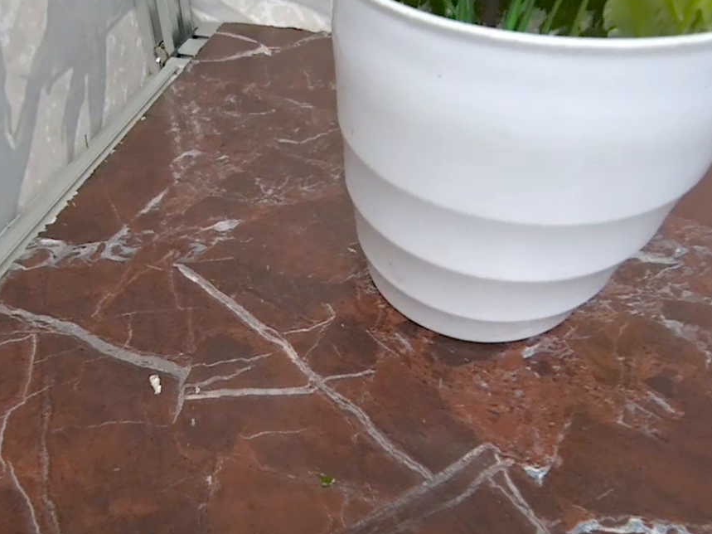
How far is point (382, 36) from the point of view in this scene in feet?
0.498

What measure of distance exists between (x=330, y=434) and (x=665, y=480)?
10.6 cm

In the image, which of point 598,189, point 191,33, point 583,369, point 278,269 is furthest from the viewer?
point 191,33

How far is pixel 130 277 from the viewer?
9.44 inches

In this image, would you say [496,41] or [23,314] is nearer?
[496,41]

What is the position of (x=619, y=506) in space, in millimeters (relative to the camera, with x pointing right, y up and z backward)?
(80, -71, -183)

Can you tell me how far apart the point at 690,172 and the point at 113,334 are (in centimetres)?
19.8

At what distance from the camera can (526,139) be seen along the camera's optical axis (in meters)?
0.150

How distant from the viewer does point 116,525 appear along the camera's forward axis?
0.533ft

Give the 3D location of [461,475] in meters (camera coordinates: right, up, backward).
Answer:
(0.033, -0.065, -0.185)

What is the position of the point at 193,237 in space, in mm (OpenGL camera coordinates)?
(-78, 13, -260)

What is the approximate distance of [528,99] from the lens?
143mm

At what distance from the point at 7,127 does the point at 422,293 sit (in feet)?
0.916

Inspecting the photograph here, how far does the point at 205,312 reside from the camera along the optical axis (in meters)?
0.228

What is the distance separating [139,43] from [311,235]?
27.6cm

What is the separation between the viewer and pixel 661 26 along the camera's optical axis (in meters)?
0.169

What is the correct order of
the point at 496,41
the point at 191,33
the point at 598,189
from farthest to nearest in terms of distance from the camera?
the point at 191,33 → the point at 598,189 → the point at 496,41

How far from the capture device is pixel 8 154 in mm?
328

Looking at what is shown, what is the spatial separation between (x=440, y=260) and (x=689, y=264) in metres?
0.131

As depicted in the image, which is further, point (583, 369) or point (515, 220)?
point (583, 369)

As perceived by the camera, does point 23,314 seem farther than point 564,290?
Yes

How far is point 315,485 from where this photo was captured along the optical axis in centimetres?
17.9

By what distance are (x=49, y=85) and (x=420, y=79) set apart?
0.306 metres
